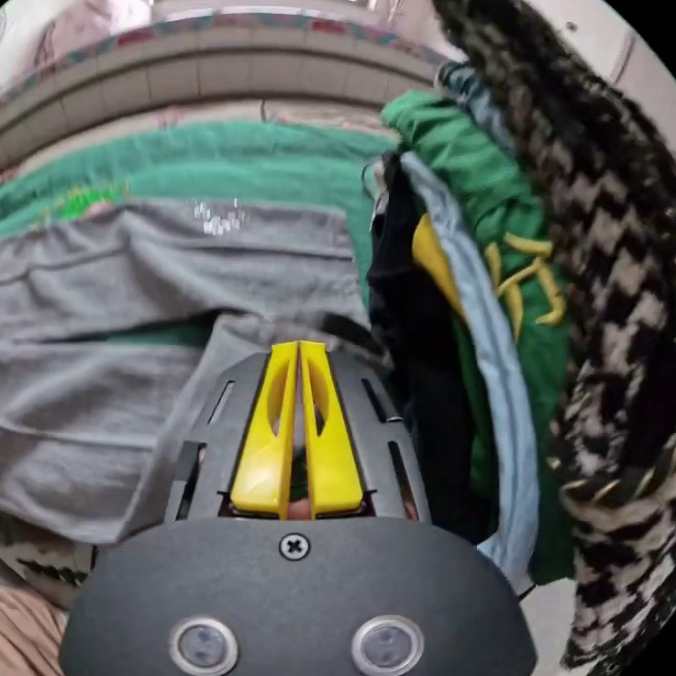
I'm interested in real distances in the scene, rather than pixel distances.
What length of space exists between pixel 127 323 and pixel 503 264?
18.01 inches

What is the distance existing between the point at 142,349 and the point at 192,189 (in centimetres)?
37.2

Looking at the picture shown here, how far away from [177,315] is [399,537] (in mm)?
383

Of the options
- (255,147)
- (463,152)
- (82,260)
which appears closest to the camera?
(463,152)

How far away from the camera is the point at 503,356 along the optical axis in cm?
17.0

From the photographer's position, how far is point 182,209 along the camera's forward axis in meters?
0.405

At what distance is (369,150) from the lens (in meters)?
0.681

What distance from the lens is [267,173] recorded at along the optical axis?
523 millimetres

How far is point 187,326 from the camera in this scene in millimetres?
333

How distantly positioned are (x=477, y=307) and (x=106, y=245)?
1.892ft

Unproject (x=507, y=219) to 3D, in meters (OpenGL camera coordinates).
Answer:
(0.135, 0.093, -0.172)

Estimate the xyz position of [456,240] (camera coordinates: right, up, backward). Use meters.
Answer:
(0.111, 0.090, -0.223)

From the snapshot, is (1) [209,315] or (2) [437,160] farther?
(1) [209,315]

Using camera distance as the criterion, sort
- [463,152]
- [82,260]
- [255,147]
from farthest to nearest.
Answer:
[255,147] → [82,260] → [463,152]

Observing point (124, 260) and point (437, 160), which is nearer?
point (437, 160)

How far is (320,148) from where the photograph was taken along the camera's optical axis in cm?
62.6

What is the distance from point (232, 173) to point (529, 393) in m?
0.655

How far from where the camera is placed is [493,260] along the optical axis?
182 mm

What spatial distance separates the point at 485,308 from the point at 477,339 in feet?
0.085

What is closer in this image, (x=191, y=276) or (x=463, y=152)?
(x=463, y=152)

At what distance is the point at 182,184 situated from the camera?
452 millimetres

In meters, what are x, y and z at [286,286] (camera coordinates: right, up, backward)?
(-0.077, 0.079, -0.386)

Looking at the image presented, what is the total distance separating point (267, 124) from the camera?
24.91 inches
